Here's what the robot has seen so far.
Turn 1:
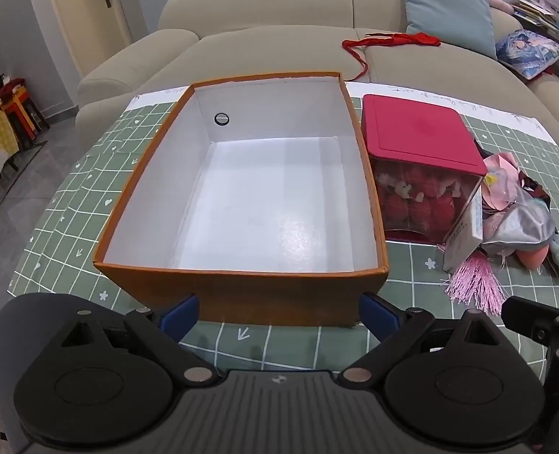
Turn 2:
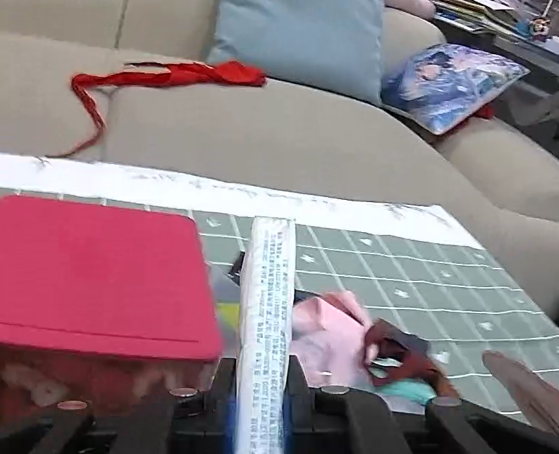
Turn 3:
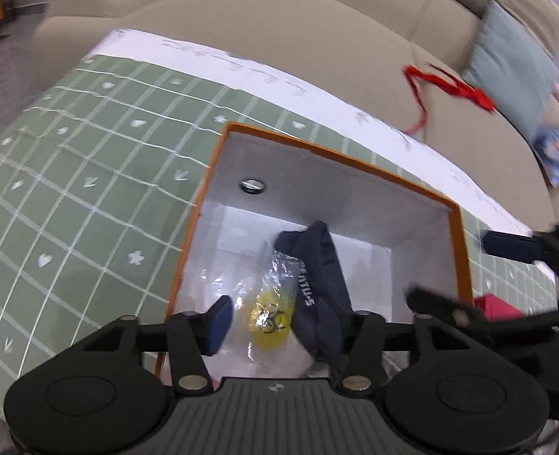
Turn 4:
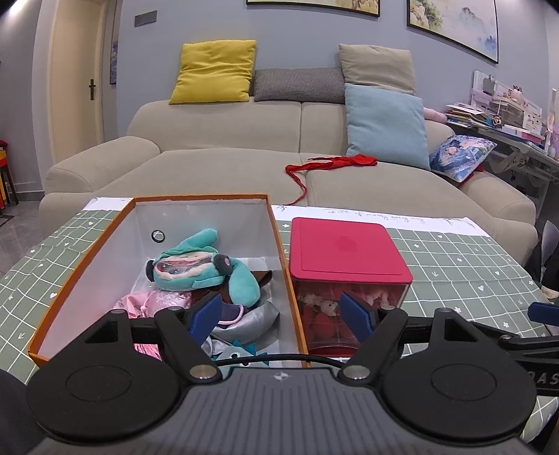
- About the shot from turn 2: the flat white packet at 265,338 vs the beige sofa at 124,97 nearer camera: the flat white packet
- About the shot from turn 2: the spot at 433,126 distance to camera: 114.4cm
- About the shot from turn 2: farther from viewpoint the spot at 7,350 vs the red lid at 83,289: the red lid at 83,289
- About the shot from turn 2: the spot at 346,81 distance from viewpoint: 122.5cm
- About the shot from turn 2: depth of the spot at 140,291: 23.1cm
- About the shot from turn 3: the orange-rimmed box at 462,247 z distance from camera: 20.5cm
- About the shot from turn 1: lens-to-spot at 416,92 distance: 51.5cm
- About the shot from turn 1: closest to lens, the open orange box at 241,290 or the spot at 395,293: the open orange box at 241,290
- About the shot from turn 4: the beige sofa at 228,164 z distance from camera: 94.7cm
